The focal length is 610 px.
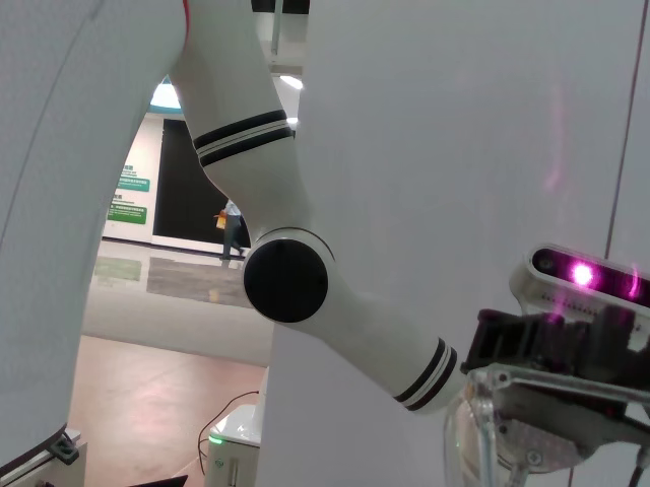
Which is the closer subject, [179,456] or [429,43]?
[429,43]

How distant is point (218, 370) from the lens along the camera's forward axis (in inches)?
114.31

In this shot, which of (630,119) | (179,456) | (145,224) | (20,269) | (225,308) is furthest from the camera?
(145,224)

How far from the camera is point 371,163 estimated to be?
0.736m

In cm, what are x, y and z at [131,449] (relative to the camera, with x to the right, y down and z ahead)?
(-67.7, 69.0, 209.5)

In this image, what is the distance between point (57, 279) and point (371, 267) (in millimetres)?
499

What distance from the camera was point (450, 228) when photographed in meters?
0.719

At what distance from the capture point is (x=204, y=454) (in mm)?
2116

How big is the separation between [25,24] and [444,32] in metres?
0.556

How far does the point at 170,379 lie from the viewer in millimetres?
2725

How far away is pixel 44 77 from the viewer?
24.8 cm

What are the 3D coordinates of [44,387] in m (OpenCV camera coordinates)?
(-0.130, 0.064, 0.280)

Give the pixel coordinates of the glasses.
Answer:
(478, 426)

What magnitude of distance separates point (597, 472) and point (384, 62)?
536mm

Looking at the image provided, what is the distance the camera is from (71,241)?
278mm

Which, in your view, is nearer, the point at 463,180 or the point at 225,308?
the point at 463,180

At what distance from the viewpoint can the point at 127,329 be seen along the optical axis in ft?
10.803

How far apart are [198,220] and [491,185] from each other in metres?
4.356
